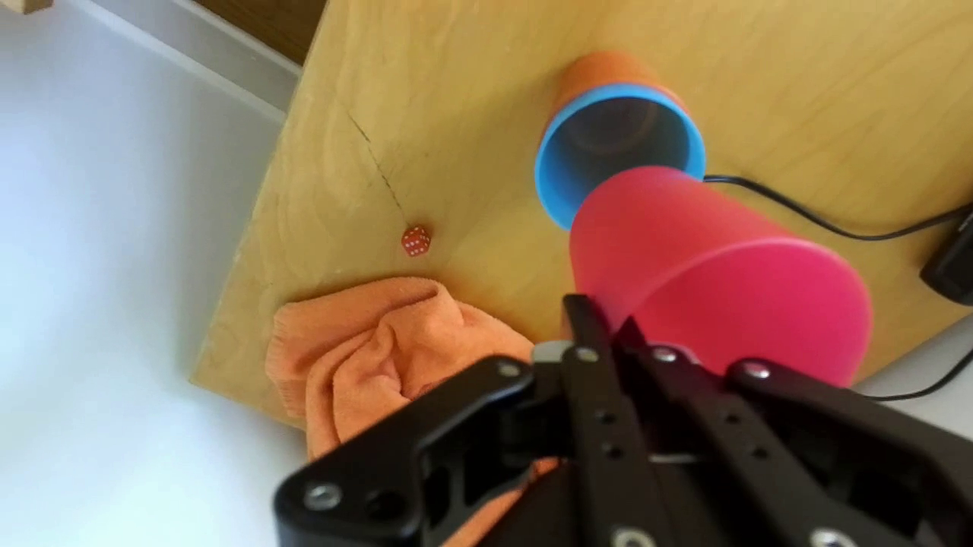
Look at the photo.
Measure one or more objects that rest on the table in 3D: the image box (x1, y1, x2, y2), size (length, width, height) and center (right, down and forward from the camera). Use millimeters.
red die: [401, 226, 431, 257], [17, 16, 16], [-50, -26, 406] mm

